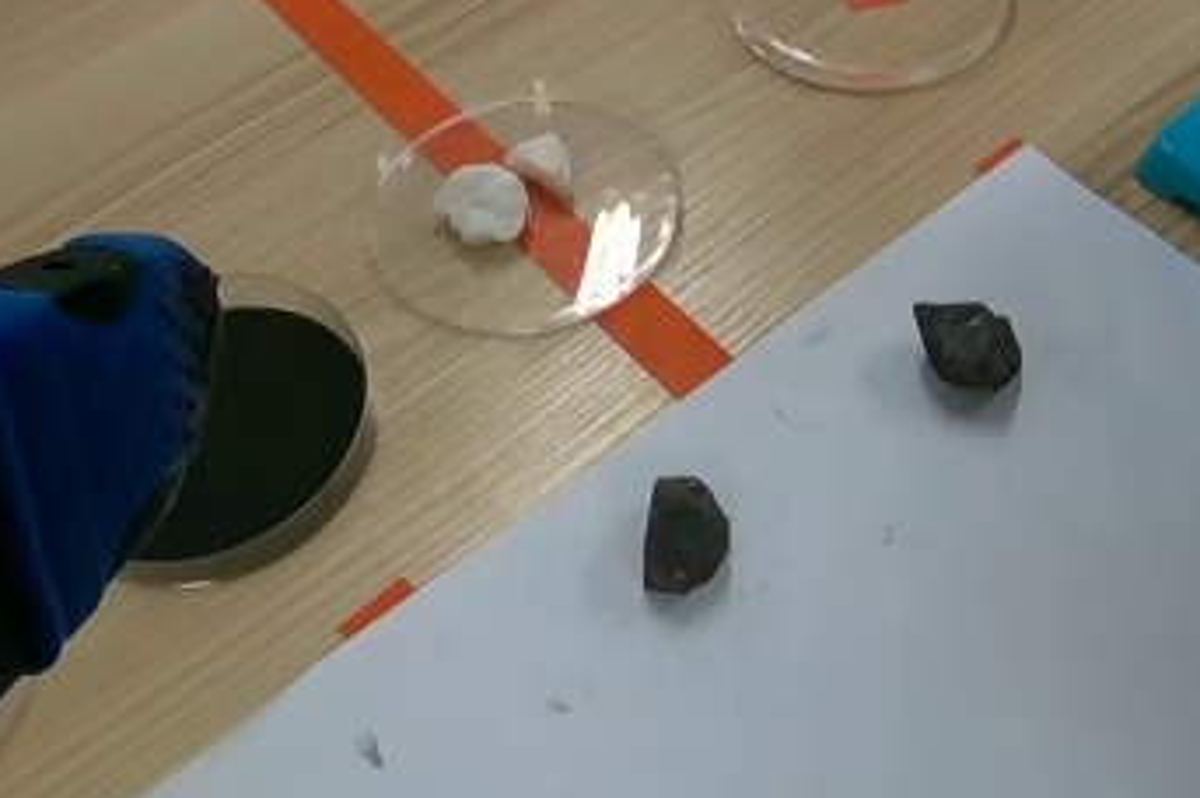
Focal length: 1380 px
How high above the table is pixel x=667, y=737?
It's 0 mm up.
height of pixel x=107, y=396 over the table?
It's 220 mm up.
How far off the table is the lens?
It's 300 mm up.
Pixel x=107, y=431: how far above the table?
Its height is 218 mm.
